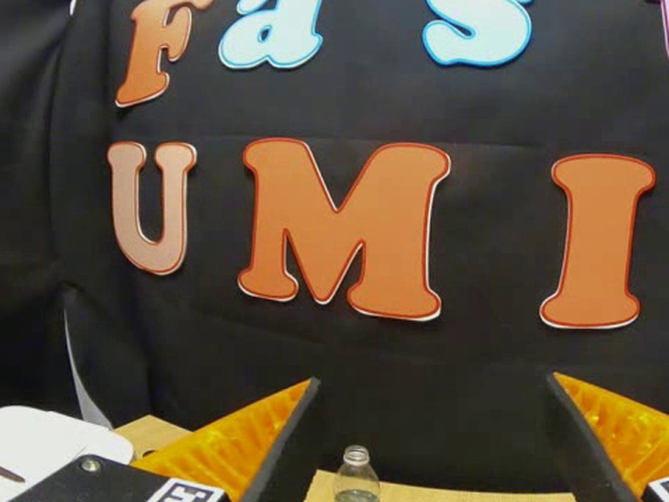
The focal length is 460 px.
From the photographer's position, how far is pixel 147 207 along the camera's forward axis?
858 millimetres

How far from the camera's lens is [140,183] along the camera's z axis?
0.860 meters

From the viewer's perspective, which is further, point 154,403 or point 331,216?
point 154,403

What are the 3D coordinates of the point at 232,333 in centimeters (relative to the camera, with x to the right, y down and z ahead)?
(-19.3, 17.7, 81.1)

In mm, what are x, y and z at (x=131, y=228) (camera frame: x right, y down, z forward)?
(-432, -37, 878)

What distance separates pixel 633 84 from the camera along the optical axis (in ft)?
1.759

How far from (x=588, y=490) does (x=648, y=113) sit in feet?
2.256

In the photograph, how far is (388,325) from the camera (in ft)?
2.295

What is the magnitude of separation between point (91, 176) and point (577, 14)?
3.428ft

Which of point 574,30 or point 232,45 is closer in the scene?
point 574,30

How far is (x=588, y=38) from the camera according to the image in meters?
0.551

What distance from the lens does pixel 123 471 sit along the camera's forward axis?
0.257ft

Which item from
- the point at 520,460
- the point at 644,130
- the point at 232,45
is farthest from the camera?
the point at 232,45

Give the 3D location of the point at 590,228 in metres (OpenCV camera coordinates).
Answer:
(0.377, -0.028, 0.584)

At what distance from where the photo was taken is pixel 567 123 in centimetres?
58.0

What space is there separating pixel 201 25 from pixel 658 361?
1100 millimetres

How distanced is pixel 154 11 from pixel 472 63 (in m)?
0.732

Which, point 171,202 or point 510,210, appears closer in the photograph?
point 510,210

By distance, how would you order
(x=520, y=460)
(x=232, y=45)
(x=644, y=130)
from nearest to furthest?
(x=644, y=130)
(x=520, y=460)
(x=232, y=45)

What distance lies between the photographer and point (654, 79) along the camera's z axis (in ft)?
1.713

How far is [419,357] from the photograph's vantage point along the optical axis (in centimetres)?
68.8

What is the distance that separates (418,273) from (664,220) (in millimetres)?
398

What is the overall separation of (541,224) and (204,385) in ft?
2.358
